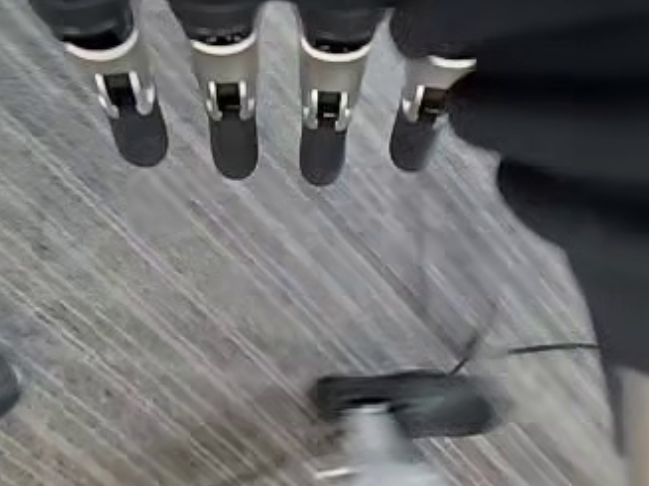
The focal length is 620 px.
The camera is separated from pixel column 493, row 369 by 74 cm.
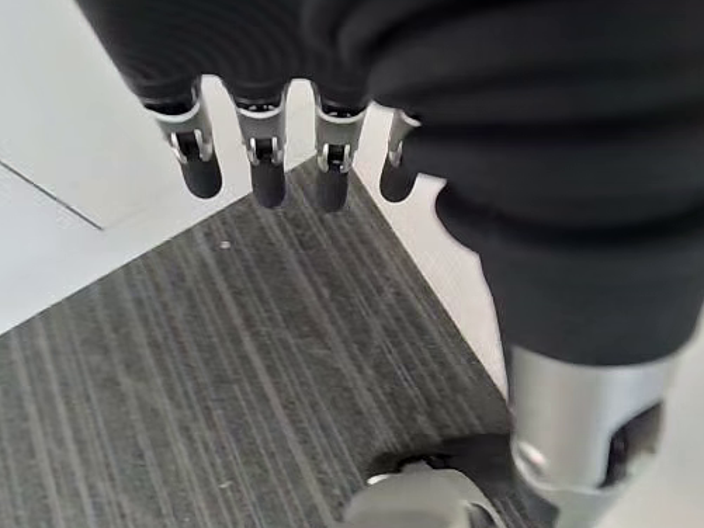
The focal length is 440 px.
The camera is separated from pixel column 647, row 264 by 6 cm.
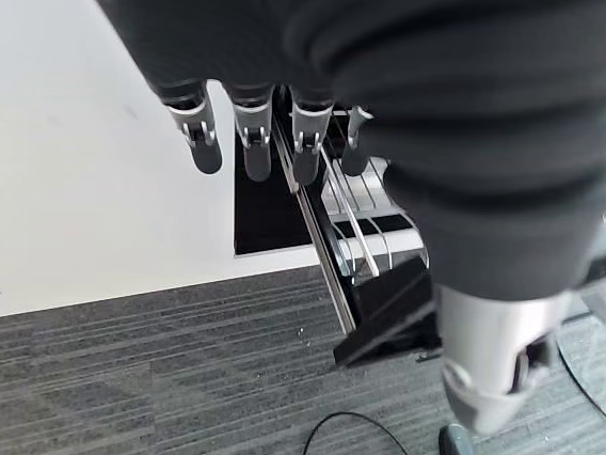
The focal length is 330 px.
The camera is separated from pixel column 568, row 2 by 4 cm.
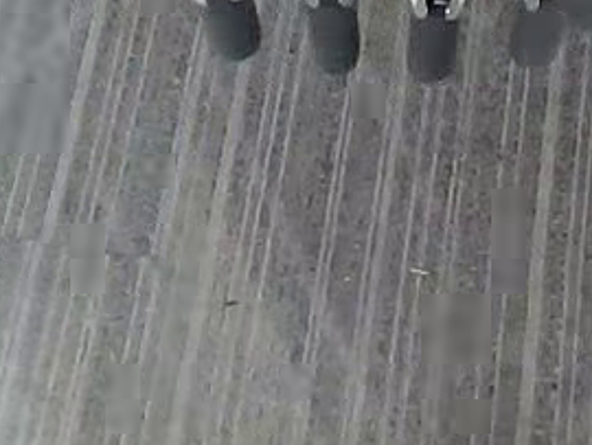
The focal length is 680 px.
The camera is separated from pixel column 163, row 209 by 72 cm.
